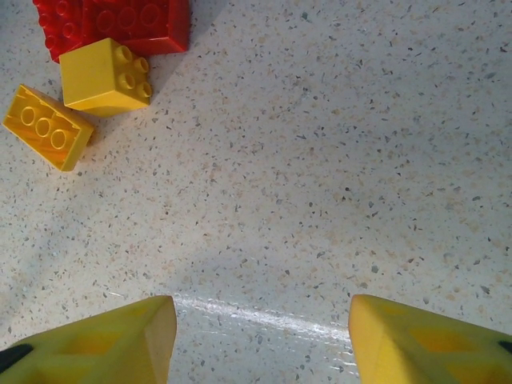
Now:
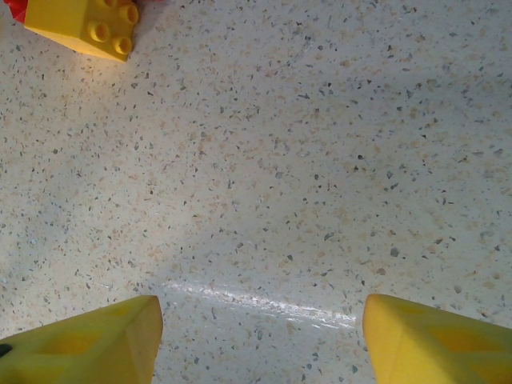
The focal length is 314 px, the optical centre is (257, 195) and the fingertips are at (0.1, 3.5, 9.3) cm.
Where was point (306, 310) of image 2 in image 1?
[300, 317]
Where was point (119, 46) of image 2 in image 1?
[143, 89]
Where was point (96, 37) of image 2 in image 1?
[127, 85]
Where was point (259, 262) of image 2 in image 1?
[261, 275]
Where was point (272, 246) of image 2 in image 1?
[272, 262]
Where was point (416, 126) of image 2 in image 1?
[392, 166]
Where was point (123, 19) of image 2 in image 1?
[138, 69]
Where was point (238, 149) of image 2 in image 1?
[244, 178]
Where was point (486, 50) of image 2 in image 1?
[446, 107]
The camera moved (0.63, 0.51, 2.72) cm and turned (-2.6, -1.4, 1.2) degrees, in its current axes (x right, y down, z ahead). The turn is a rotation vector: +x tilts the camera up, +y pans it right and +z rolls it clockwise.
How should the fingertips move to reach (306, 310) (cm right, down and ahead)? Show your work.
Same point in image 1: (300, 317)
Lens distortion: small, but there's too little parallax to triangulate reliably
Depth by eye ≈ 14.9 cm
Right of the camera = (x − centre x) × depth ÷ focal length = (306 − 257) × 14.9 ÷ 314 = 2.3 cm
Down from the camera = (y − centre y) × depth ÷ focal length = (310 − 195) × 14.9 ÷ 314 = 5.5 cm
From the fingertips = (right, down, depth) − fingertips = (2.3, 5.5, 14.9) − (0.1, 3.5, 9.3) = (2.2, 2.0, 5.6) cm
Between the fingers? no
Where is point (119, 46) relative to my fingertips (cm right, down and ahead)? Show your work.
Same point in image 1: (143, 89)
Lens distortion: small
Corrected for the turn = (143, 89) rotated by (2.6, 1.4, -1.2) degrees = (147, 76)
Disparity in y = 76 − 46 = 30 px
Pixels from centre = 76 − 195 = -119 px
Depth = (focal length × move down − pixels from centre × move ahead) ÷ disparity = (314 × 0.51 − (-119) × 2.72) ÷ 30 = (160.14 − (-323.68)) ÷ 30 = 483.82 ÷ 30 = 16.1 cm
Right of the camera = (x − centre x) × depth ÷ focal length = (119 − 257) × 16.1 ÷ 314 = -7.1 cm
Down from the camera = (y − centre y) × depth ÷ focal length = (46 − 195) × 16.1 ÷ 314 = -7.6 cm
From the fingertips = (right, down, depth) − fingertips = (-7.1, -7.6, 16.1) − (0.1, 3.5, 9.3) = (-7.2, -11.1, 6.8) cm
Between the fingers? no
